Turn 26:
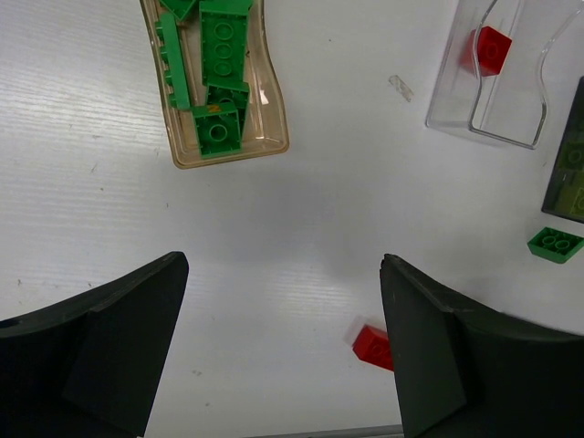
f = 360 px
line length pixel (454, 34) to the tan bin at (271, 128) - 19.8cm
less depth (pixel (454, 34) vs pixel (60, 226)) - Pixel (60, 226)
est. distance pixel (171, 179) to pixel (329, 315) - 20.7cm
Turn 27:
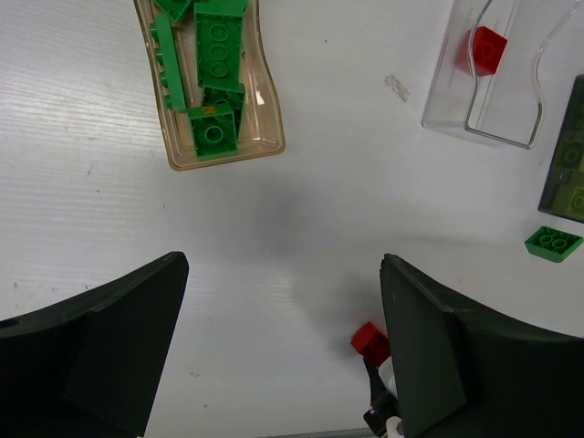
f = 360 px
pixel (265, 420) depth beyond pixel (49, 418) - 31.4cm
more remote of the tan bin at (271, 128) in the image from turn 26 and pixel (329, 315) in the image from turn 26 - Pixel (329, 315) in the image from turn 26
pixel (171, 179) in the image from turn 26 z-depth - 30.0cm
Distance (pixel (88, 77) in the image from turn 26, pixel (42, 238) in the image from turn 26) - 13.2cm
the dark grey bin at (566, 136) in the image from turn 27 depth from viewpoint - 39.4cm
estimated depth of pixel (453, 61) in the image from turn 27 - 34.2cm
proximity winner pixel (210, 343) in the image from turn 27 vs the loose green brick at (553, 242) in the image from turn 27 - Pixel (210, 343) in the image from turn 27
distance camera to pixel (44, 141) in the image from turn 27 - 26.8cm
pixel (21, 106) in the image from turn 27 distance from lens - 25.9cm
